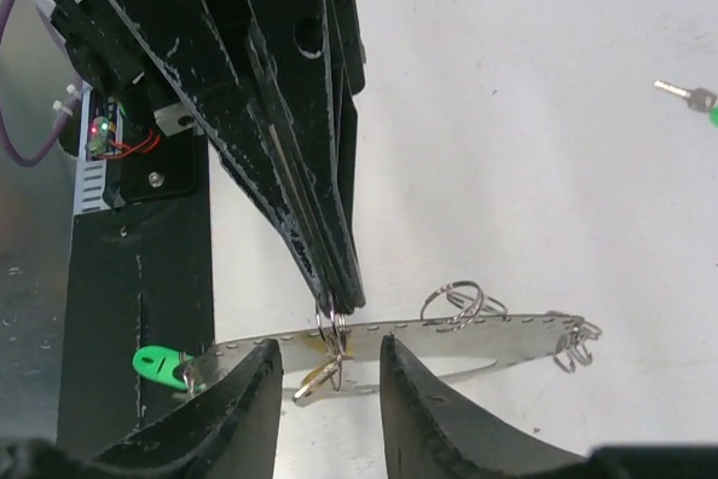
The lateral shift required before the jaws line up with the green tag at (157, 361) is 138 millimetres left.
To be level with the green tag at (157, 361), the gripper must still advance 135 millimetres.
